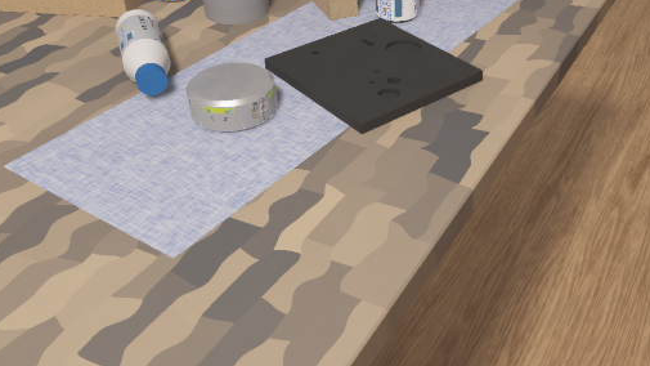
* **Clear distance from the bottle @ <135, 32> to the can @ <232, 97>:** 3 cm
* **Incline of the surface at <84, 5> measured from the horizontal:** 90°
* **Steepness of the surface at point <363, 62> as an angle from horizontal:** 0°
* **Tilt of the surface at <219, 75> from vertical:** 90°
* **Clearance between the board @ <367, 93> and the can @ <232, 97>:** 3 cm
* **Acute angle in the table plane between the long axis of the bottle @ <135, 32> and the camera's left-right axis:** 73°
